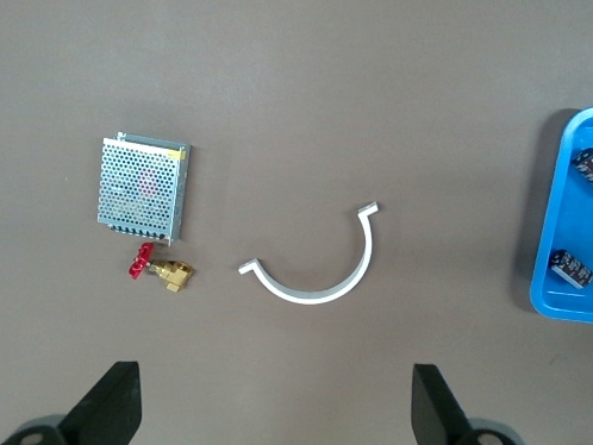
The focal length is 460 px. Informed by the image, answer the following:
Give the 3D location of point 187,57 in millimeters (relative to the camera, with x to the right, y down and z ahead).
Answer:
(-136, -207, 576)

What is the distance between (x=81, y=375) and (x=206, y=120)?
1.398ft

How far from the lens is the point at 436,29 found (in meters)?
0.542

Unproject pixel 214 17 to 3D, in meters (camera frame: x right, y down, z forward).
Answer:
(-0.100, -0.252, 0.562)

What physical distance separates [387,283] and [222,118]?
0.307 meters

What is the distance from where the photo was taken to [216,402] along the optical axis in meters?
0.684

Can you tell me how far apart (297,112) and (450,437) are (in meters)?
0.505

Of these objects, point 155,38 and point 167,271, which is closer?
point 155,38

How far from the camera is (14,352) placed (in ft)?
2.280

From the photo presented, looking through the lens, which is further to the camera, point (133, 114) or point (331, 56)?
point (133, 114)

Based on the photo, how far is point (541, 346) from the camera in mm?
620

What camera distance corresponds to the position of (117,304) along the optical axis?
662mm

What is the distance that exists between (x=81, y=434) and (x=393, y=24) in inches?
21.47

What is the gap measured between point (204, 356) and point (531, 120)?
0.539m

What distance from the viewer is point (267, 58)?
0.568 metres

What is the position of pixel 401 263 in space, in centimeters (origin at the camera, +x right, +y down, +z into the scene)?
(14.0, 5.5, 61.1)

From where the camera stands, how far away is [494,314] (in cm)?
61.5

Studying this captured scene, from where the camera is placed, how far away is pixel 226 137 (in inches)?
23.39

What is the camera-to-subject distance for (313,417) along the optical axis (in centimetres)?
67.5

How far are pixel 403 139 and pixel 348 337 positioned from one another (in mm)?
278

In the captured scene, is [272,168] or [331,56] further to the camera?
[272,168]
